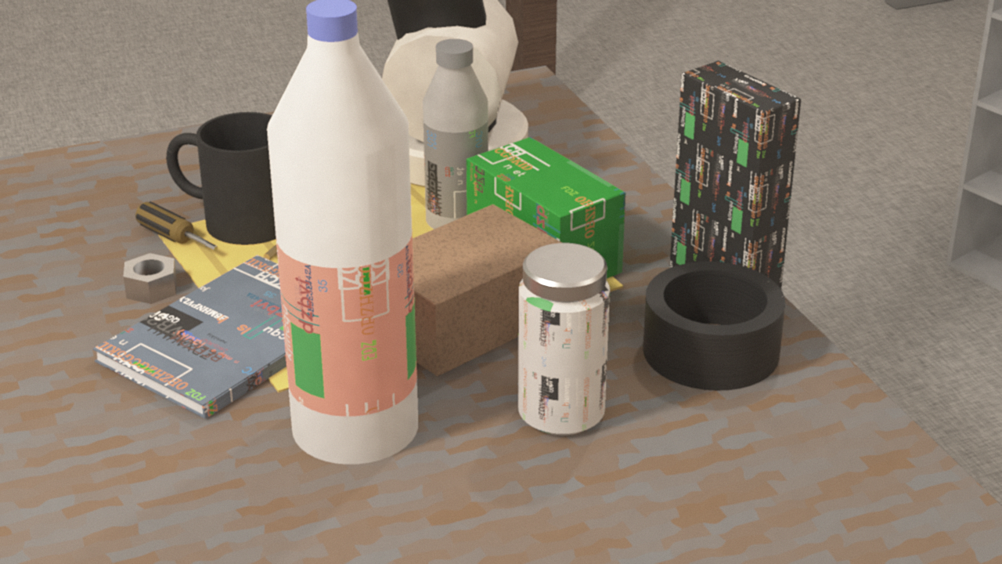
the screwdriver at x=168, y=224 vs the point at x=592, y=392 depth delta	0.2 meters.
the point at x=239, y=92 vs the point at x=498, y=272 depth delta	1.8 meters.
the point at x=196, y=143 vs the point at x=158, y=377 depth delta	0.2 meters.
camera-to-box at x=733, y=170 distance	1.2 meters.
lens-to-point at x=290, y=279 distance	1.1 meters.
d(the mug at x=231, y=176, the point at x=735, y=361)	0.4 meters.
